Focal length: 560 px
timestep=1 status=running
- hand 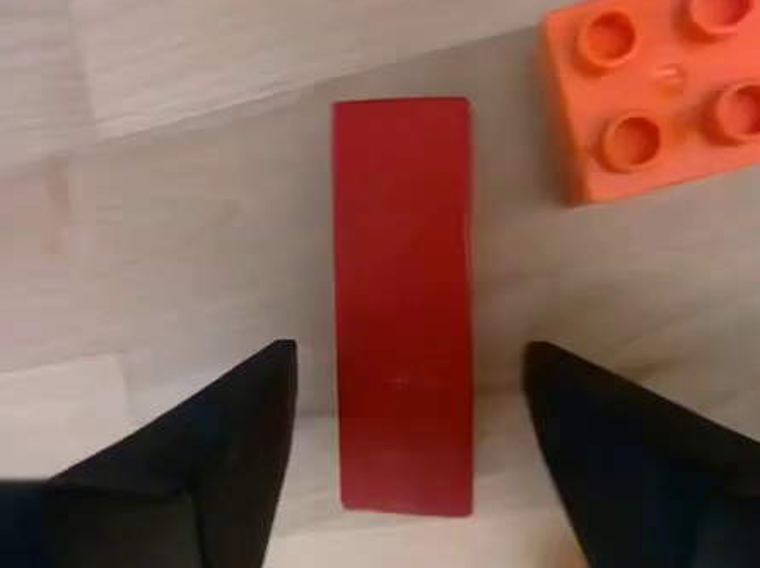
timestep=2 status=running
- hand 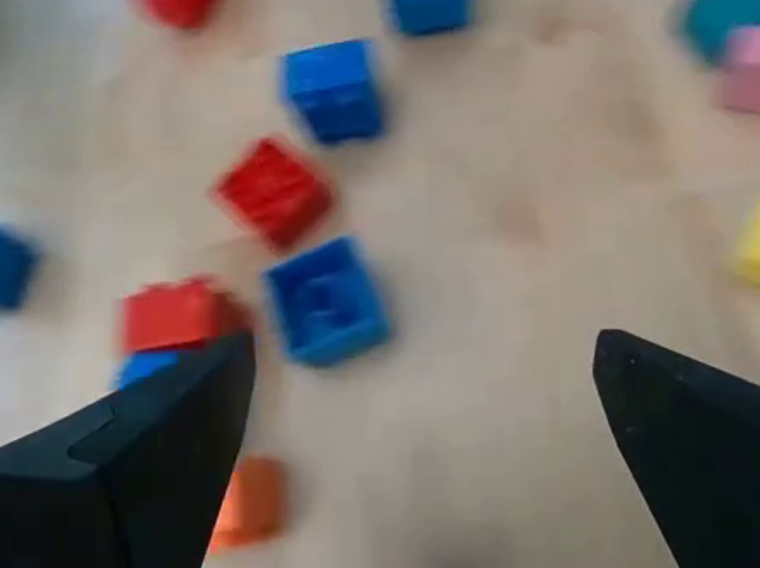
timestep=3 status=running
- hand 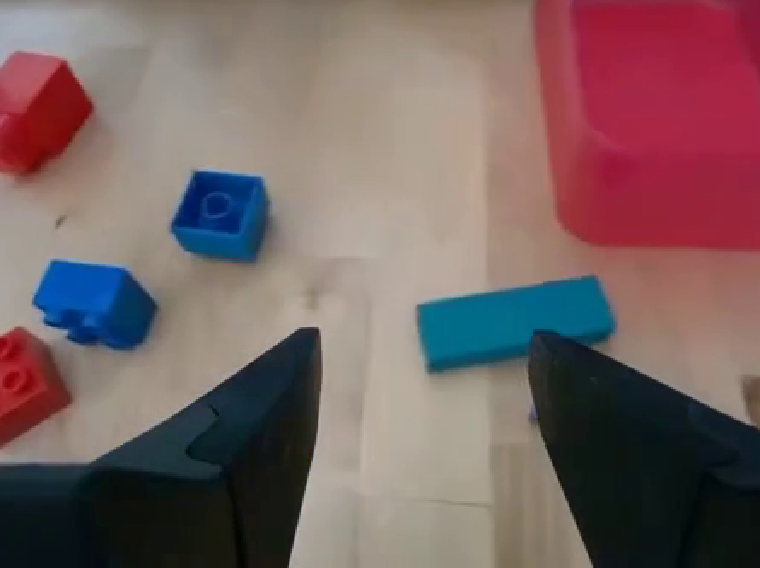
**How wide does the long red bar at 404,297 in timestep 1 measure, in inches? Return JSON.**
{"value_in": 0.9}

